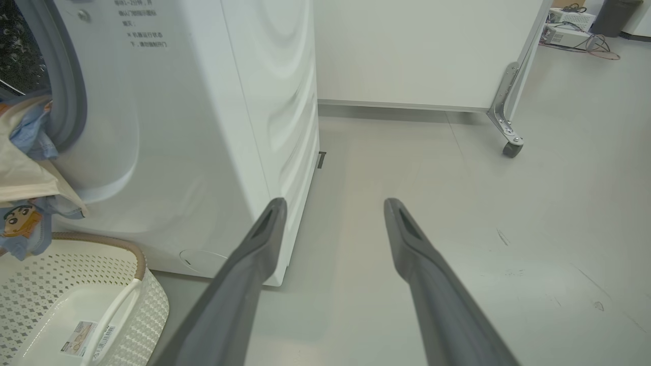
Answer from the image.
The image puts the caster at (x=508, y=147) at a depth of 76 cm.
The camera is separated from pixel (x=508, y=275) by 50 cm.
The camera is separated from the basket at (x=76, y=305) by 46 cm.
In this photo, of pixel (x=267, y=331) and pixel (x=316, y=226), the one closer to the camera is pixel (x=267, y=331).
Looking at pixel (x=235, y=326) and pixel (x=349, y=154), the one further back is pixel (x=349, y=154).
The z-distance from the camera to pixel (x=563, y=73) is 134 cm.
